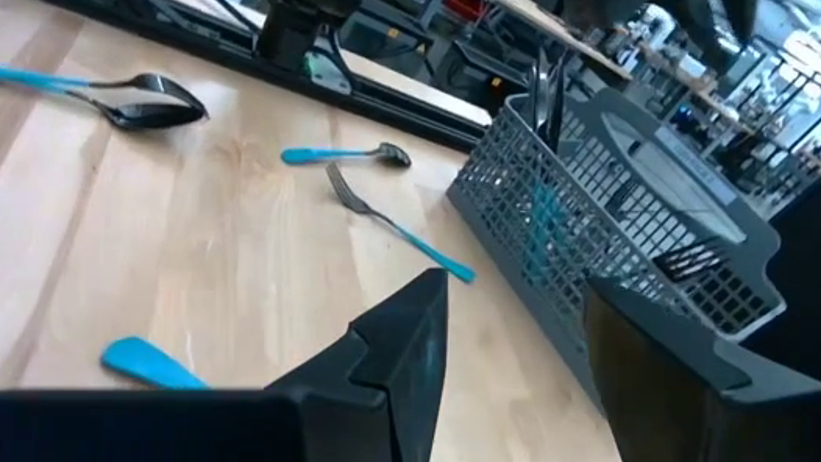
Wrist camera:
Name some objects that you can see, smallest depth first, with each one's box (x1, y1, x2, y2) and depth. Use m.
spoon with blue handle: [101, 337, 209, 390], 0.259 m
blue utensil handle: [281, 148, 367, 164], 0.472 m
spoon with blue handle: [326, 164, 476, 283], 0.474 m
gray plastic basket: [448, 89, 785, 390], 0.524 m
spoon with blue handle: [281, 142, 412, 169], 0.570 m

